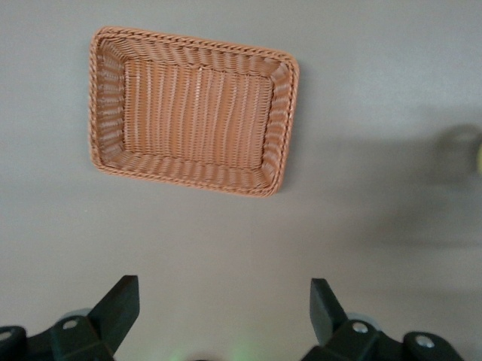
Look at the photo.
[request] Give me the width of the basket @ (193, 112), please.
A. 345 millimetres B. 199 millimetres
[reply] A.
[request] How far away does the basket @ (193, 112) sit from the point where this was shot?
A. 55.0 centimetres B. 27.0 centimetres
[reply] A.
